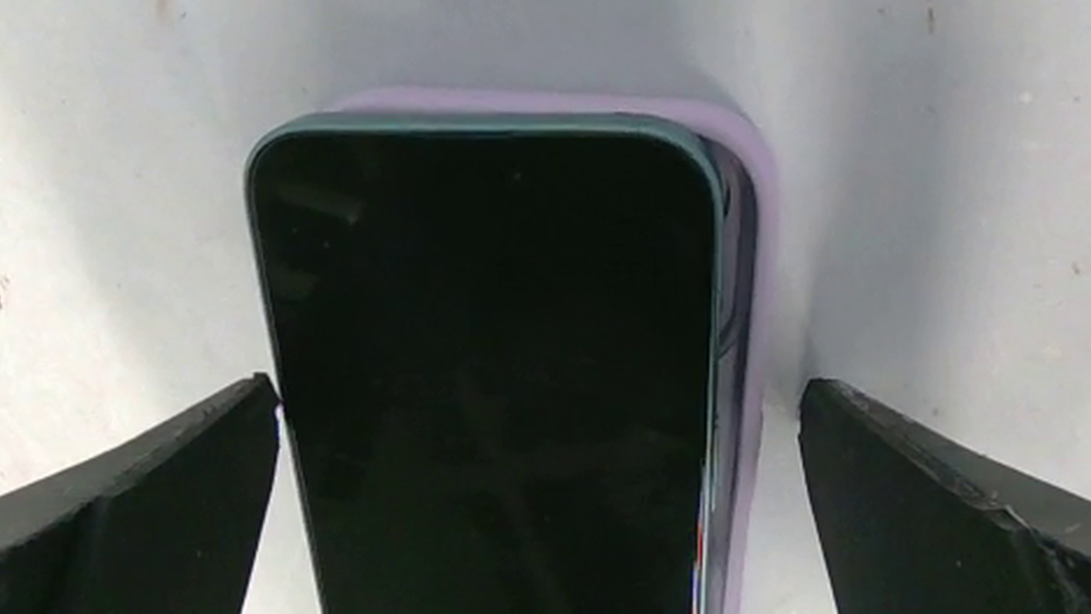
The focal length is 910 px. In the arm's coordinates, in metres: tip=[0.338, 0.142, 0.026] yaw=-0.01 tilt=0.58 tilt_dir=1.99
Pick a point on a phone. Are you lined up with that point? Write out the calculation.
Phone: at (496, 289)
Spot straight below the gripper: (537, 399)
Offset right in the image ≈ -0.002 m
Offset up in the image ≈ 0.024 m
Image right, in the arm's axes = (cos(yaw), sin(yaw)) = (cos(-0.01), sin(-0.01)) = (1.000, -0.010)
Image up, in the arm's axes = (-sin(yaw), cos(yaw)) = (0.010, 1.000)
Move = offset right × image right + offset up × image up = -0.002 × (1.000, -0.010) + 0.024 × (0.010, 1.000) = (-0.002, 0.024) m
Target = tip + move = (0.338, 0.142) + (-0.002, 0.024) = (0.336, 0.166) m
Distance to move = √((-0.002)² + 0.024²) = 0.024 m
Lined up (within 0.02 m)? 0.024 ≥ 0.02, so no
